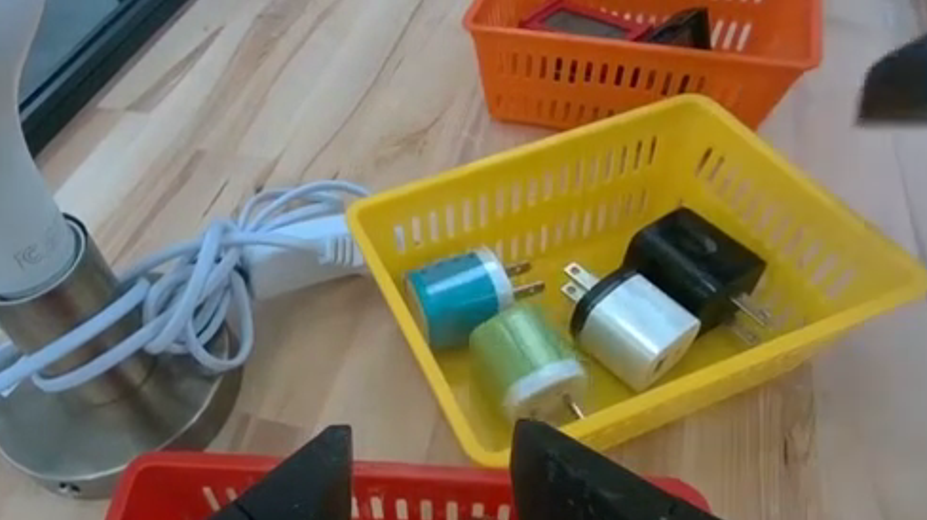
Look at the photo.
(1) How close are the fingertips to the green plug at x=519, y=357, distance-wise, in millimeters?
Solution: I'd put it at 105 millimeters.
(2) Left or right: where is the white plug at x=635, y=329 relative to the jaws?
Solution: It's right for the white plug at x=635, y=329.
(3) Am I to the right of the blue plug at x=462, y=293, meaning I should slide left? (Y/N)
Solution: N.
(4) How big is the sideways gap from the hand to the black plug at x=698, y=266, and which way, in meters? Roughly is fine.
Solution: Should be 0.11 meters right.
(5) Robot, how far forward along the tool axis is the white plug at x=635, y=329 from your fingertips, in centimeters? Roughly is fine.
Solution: 11 centimeters more.
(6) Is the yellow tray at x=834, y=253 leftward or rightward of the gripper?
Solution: Confirmed: right.
